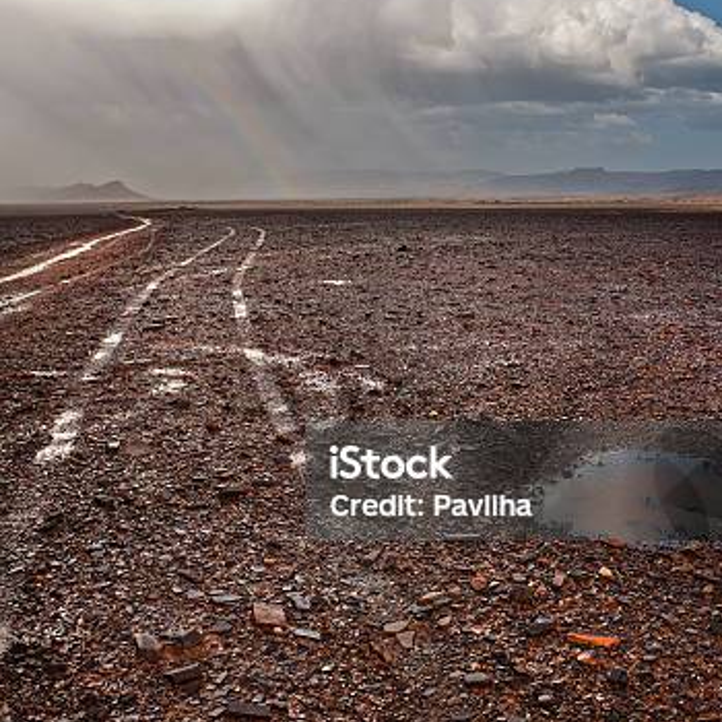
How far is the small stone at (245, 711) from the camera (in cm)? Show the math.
Edges: (224, 709), (271, 712)
True span ≈ 21.2 cm
Span in the image = √((271 - 224)² + (712 - 709)²) = 47 px
Focal length ≈ 810 px
Depth = focal length × true span / span in the image = 810 × 21.2 / 47 = 365.4 cm
